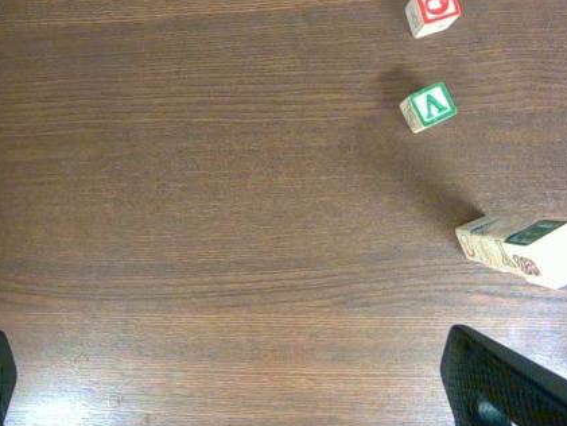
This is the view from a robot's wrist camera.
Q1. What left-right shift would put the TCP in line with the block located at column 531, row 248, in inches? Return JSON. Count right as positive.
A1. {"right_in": 7.2}

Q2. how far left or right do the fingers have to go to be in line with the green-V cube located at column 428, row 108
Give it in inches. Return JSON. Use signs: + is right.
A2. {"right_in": 6.4}

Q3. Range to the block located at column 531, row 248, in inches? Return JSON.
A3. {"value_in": 10.3}

